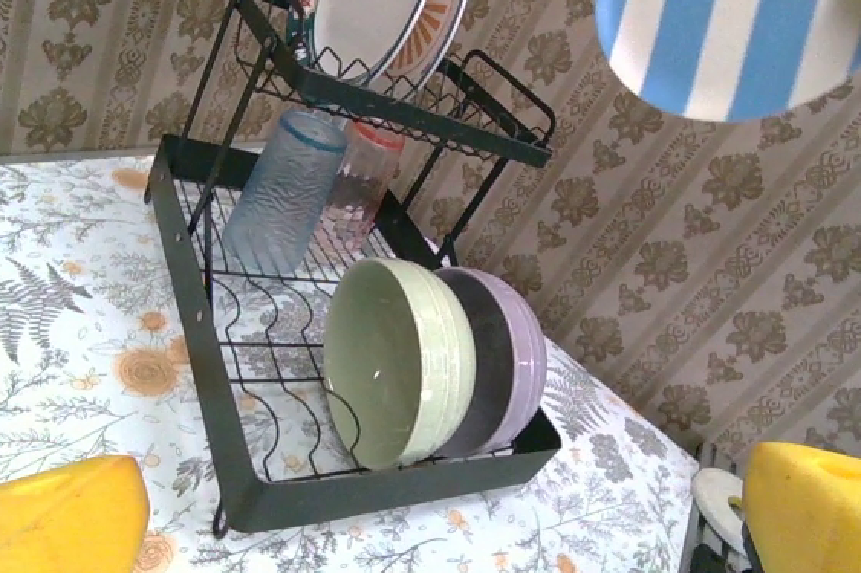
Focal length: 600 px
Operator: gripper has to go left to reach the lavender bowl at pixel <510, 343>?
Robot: no
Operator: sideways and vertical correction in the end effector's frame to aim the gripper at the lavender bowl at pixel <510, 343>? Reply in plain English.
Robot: Aligning the claw with the lavender bowl at pixel <510, 343> in the end effector's frame takes 2.2 inches to the right and 6.7 inches down.
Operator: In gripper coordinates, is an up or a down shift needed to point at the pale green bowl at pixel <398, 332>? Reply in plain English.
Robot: For pointing at the pale green bowl at pixel <398, 332>, the required vertical shift in gripper coordinates is down.
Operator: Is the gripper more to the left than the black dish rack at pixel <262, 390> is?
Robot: no
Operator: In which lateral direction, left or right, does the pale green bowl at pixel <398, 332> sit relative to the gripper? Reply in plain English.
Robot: Pretty sure it's left.
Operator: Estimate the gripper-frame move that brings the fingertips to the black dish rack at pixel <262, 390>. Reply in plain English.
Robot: Move 5.5 inches to the left, 9.3 inches down and 12.6 inches forward.
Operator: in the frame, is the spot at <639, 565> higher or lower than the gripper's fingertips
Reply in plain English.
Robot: In the frame, the spot at <639, 565> appears lower than the gripper's fingertips.
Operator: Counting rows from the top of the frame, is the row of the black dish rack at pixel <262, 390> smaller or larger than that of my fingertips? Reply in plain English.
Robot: The row number is smaller for the black dish rack at pixel <262, 390>.
